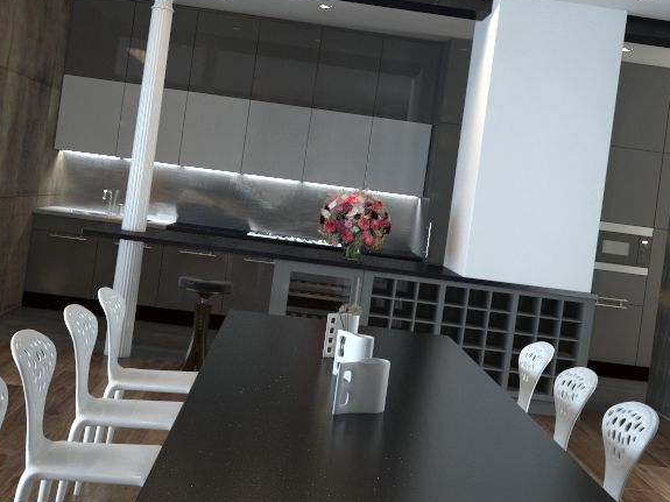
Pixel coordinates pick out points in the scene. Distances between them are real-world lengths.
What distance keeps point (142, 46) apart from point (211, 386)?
6.89 metres

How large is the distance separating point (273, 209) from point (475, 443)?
7.31 metres

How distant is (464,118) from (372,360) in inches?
198

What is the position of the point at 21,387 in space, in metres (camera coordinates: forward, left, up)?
(6.39, 1.90, -0.82)

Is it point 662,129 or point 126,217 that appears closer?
point 126,217

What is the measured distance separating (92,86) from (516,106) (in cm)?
443

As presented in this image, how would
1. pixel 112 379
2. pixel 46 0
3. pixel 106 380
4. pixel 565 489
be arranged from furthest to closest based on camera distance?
1. pixel 46 0
2. pixel 106 380
3. pixel 112 379
4. pixel 565 489

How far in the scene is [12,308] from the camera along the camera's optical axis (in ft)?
30.3

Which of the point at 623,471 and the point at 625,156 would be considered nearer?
the point at 623,471

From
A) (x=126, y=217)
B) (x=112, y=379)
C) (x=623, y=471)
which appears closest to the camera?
(x=623, y=471)

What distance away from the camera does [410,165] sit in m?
10.0

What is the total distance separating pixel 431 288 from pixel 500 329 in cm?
59

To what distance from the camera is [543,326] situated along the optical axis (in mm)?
7802

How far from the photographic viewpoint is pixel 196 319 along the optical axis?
7265mm

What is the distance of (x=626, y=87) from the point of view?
9.64 m

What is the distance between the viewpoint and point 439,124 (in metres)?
9.60

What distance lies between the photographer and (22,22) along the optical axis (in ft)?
27.0

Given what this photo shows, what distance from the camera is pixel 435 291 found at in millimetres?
7708

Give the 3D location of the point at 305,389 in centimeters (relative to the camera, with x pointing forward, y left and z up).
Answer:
(369, 10, -49)

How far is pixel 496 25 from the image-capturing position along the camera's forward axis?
729 cm

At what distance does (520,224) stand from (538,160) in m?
0.48

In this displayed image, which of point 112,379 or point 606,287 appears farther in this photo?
point 606,287

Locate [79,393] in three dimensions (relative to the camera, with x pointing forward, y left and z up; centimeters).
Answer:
(421, 102, -57)
